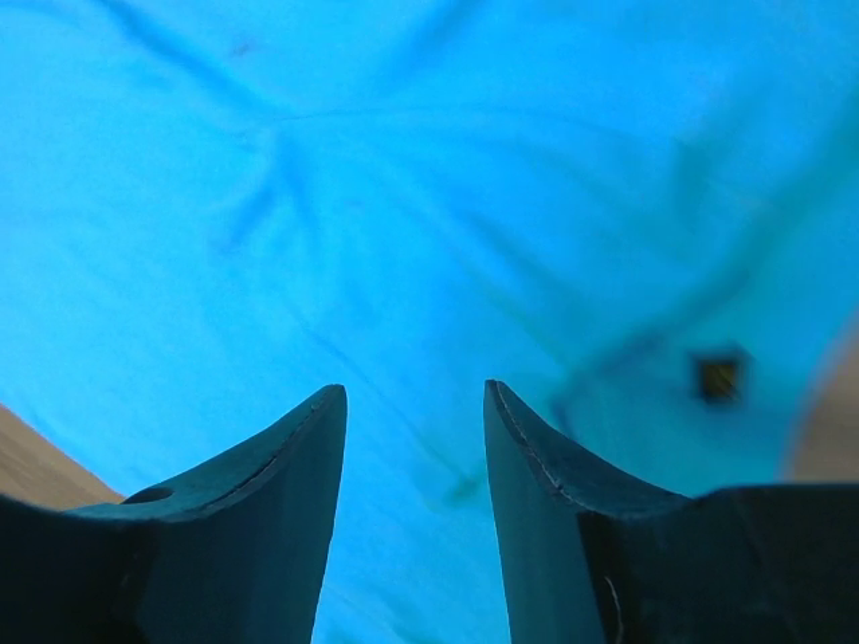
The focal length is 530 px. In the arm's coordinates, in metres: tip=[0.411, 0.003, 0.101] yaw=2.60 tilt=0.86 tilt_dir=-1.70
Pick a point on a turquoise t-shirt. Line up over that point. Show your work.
Turquoise t-shirt: pixel (430, 203)
Where the gripper would land: (492, 358)
Gap right in the image ≈ -0.024 m
Gap up in the image ≈ 0.061 m
Image right, in the arm's axes = (cos(yaw), sin(yaw)) = (cos(2.60), sin(2.60)) = (-0.857, 0.516)
Image up, in the arm's axes = (-sin(yaw), cos(yaw)) = (-0.516, -0.857)
Move = gap right * image right + gap up * image up = -0.024 * (-0.857, 0.516) + 0.061 * (-0.516, -0.857) = (-0.011, -0.065) m
Goal = tip + move = (0.411, 0.003) + (-0.011, -0.065) = (0.400, -0.062) m
Distance to move = sqrt((-0.011)^2 + (-0.065)^2) = 0.066 m
Lined up before the move (within 0.02 m)? 0.066 >= 0.02, so no
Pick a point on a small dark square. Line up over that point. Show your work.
Small dark square: pixel (718, 376)
Where the gripper would land: (492, 358)
Gap right in the image ≈ 0.080 m
Gap up in the image ≈ -0.002 m
Image right, in the arm's axes = (cos(yaw), sin(yaw)) = (cos(2.60), sin(2.60)) = (-0.857, 0.516)
Image up, in the arm's axes = (-sin(yaw), cos(yaw)) = (-0.516, -0.857)
Move = gap right * image right + gap up * image up = 0.080 * (-0.857, 0.516) + (-0.002) * (-0.516, -0.857) = (-0.068, 0.043) m
Goal = tip + move = (0.411, 0.003) + (-0.068, 0.043) = (0.343, 0.046) m
Distance to move = sqrt((-0.068)^2 + 0.043^2) = 0.080 m
Lined up before the move (within 0.02 m)? 0.080 >= 0.02, so no
